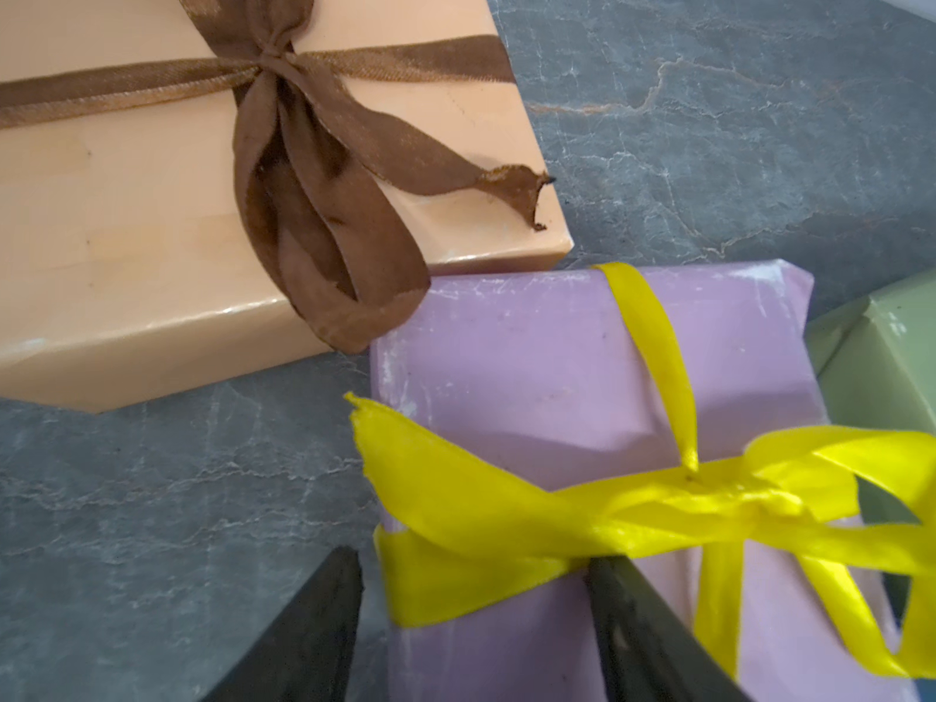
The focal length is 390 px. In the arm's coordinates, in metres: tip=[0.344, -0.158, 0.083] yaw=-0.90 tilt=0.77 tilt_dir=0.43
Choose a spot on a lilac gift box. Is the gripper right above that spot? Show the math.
Lilac gift box: at (512, 367)
Spot straight below the gripper: (465, 568)
Gap right in the image ≈ 0.011 m
Gap up in the image ≈ 0.046 m
Image right, in the arm's axes = (cos(yaw), sin(yaw)) = (cos(-0.90), sin(-0.90)) = (0.622, -0.783)
Image up, in the arm's axes = (-sin(yaw), cos(yaw)) = (0.783, 0.622)
Move = gap right · image right + gap up · image up = 0.011 · (0.622, -0.783) + 0.046 · (0.783, 0.622) = (0.043, 0.020) m
New position = tip + move = (0.344, -0.158) + (0.043, 0.020) = (0.387, -0.138) m
Length of the move = √(0.043² + 0.020²) = 0.047 m
Lined up (within 0.02 m)? 0.047 ≥ 0.02, so no
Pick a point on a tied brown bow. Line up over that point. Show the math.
Tied brown bow: at (333, 242)
Spot straight below the gripper: (465, 568)
Gap right in the image ≈ -0.037 m
Gap up in the image ≈ 0.076 m
Image right, in the arm's axes = (cos(yaw), sin(yaw)) = (cos(-0.90), sin(-0.90)) = (0.622, -0.783)
Image up, in the arm's axes = (-sin(yaw), cos(yaw)) = (0.783, 0.622)
Move = gap right · image right + gap up · image up = -0.037 · (0.622, -0.783) + 0.076 · (0.783, 0.622) = (0.036, 0.076) m
New position = tip + move = (0.344, -0.158) + (0.036, 0.076) = (0.380, -0.082) m
Length of the move = √(0.036² + 0.076²) = 0.084 m
Lined up before moving (within 0.02 m)? 0.084 ≥ 0.02, so no
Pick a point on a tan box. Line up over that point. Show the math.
Tan box: at (103, 298)
Spot straight below the gripper: (465, 568)
Gap right in the image ≈ -0.092 m
Gap up in the image ≈ 0.061 m
Image right, in the arm's axes = (cos(yaw), sin(yaw)) = (cos(-0.90), sin(-0.90)) = (0.622, -0.783)
Image up, in the arm's axes = (-sin(yaw), cos(yaw)) = (0.783, 0.622)
Move = gap right · image right + gap up · image up = -0.092 · (0.622, -0.783) + 0.061 · (0.783, 0.622) = (-0.009, 0.110) m
New position = tip + move = (0.344, -0.158) + (-0.009, 0.110) = (0.335, -0.048) m
Length of the move = √((-0.009)² + 0.110²) = 0.110 m
Lined up before moving (within 0.02 m)? 0.110 ≥ 0.02, so no
